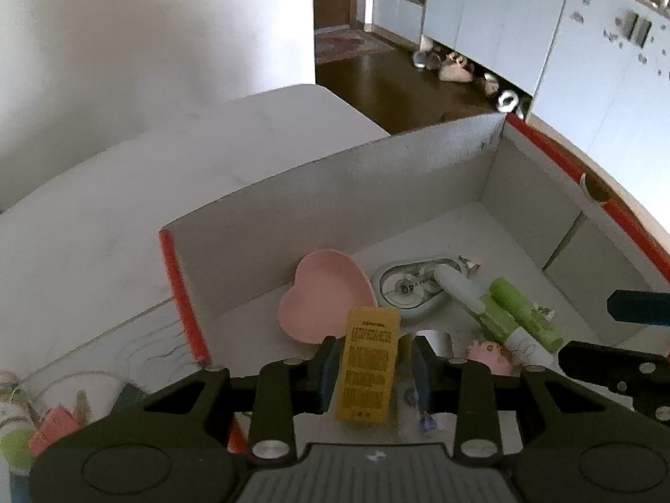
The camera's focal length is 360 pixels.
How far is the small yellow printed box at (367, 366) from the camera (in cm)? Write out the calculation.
Actual span ≈ 7.0 cm
Edge pixels: (359, 422), (376, 306)
Apparent span = √((376 − 359)² + (422 − 306)²) = 117 px
Distance from the camera = focal length × actual span ÷ apparent span = 360 × 7.0 ÷ 117 = 21.5 cm
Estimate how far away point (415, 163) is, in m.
0.25
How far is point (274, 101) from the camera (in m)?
0.44
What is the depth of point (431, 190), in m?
0.29
